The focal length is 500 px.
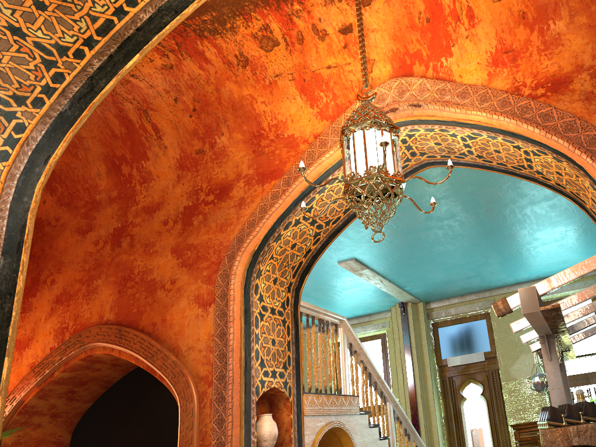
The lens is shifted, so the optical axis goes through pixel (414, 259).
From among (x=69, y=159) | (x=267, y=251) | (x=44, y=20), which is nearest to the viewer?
(x=44, y=20)

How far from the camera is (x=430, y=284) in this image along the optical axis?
36.3ft

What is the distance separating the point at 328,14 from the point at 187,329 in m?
3.41

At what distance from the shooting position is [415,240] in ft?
27.6

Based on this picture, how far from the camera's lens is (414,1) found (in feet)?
15.1

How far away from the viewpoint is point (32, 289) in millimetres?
6069

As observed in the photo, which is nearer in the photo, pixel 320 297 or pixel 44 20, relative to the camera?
pixel 44 20

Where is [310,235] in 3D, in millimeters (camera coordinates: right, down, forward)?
(-1257, -276, 5800)

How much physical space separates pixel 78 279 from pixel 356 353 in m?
3.76

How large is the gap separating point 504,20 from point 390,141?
183cm

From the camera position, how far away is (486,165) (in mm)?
5630

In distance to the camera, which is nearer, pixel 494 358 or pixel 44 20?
pixel 44 20

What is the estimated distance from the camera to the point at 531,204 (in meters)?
7.60

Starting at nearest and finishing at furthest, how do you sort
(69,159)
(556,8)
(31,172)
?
(31,172) < (556,8) < (69,159)

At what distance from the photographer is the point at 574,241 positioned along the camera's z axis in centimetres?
956

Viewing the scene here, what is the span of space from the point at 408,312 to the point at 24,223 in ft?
30.9

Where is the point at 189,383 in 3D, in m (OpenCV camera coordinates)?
(-2.22, 1.22, 4.88)

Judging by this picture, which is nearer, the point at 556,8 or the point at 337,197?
the point at 556,8

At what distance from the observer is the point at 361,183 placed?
143 inches

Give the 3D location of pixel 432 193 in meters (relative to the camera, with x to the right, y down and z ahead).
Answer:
(0.19, -0.90, 6.84)

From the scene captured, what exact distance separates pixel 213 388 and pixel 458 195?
3.97 meters

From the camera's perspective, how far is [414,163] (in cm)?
586

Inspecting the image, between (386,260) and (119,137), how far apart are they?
15.6 feet
